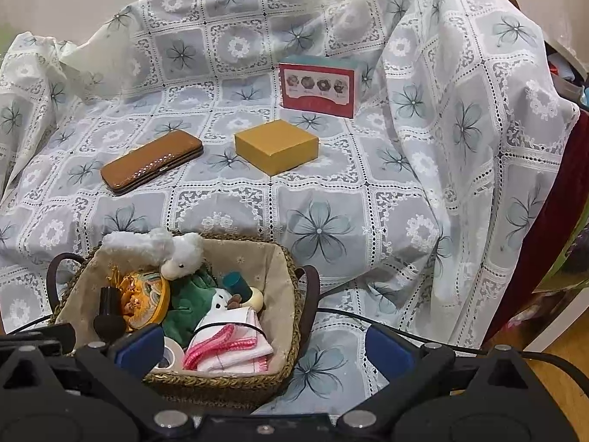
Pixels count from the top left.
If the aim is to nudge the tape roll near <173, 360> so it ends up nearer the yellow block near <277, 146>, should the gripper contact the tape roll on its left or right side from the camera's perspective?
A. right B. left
B
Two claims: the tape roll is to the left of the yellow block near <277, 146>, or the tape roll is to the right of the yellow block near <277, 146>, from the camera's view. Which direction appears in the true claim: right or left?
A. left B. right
A
